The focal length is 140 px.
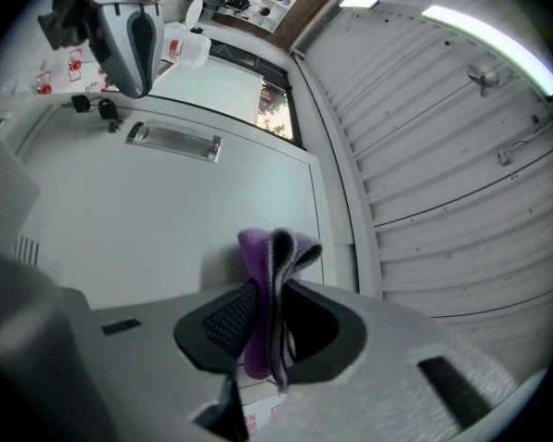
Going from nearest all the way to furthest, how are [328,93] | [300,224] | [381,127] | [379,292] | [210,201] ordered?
[210,201]
[300,224]
[379,292]
[381,127]
[328,93]

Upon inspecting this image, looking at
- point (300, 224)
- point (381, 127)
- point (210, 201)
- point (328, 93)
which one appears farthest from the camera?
point (328, 93)

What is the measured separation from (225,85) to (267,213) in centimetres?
207.5

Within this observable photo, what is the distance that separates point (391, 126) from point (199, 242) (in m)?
1.59

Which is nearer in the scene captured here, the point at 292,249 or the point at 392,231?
the point at 292,249

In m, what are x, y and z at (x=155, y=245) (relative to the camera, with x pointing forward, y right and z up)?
(0.095, -0.101, -0.022)

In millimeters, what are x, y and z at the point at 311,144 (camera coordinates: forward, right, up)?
(1432, 399, 864)

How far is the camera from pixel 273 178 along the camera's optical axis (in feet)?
0.59

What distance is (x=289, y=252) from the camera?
0.11m

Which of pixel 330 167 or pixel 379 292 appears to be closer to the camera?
pixel 379 292

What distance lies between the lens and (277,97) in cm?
173.8

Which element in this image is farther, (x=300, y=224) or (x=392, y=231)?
(x=392, y=231)

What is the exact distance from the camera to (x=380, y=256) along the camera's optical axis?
0.96 m

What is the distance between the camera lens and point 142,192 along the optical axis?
9.5 cm

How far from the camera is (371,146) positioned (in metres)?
1.08

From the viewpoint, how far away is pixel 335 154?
1.22 metres

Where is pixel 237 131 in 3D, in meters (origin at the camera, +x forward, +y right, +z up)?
(0.168, -0.054, 0.125)

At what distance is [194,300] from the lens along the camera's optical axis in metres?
0.06

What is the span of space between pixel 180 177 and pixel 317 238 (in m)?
0.18

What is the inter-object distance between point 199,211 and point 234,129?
128 millimetres

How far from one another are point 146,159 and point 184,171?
0.04 m

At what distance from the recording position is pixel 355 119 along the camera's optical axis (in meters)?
1.22

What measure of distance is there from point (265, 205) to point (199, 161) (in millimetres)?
90
